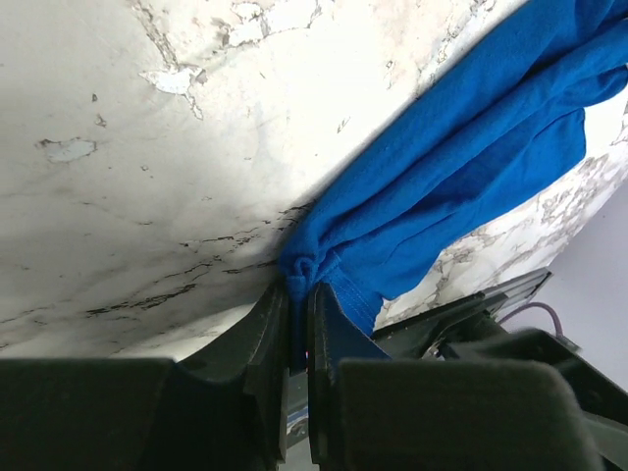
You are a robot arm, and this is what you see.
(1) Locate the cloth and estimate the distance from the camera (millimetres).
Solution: [299, 294], 125 millimetres
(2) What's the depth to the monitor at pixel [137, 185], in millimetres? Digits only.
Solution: Monitor not found.
